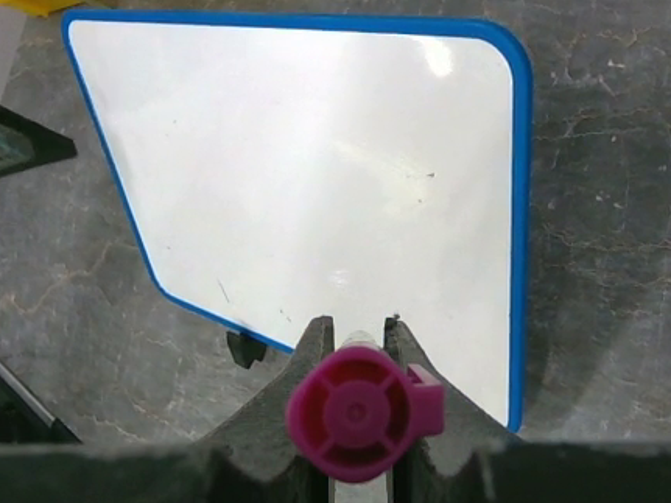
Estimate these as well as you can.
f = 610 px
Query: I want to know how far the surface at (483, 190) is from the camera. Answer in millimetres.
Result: roughly 240 mm
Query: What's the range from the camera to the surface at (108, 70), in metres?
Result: roughly 0.366 m
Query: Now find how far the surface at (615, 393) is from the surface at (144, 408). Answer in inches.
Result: roughly 14.5 in
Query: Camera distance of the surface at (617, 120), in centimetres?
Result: roughly 31.9 cm
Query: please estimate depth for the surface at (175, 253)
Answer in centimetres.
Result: roughly 42.7 cm
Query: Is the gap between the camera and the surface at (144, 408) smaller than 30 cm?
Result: no
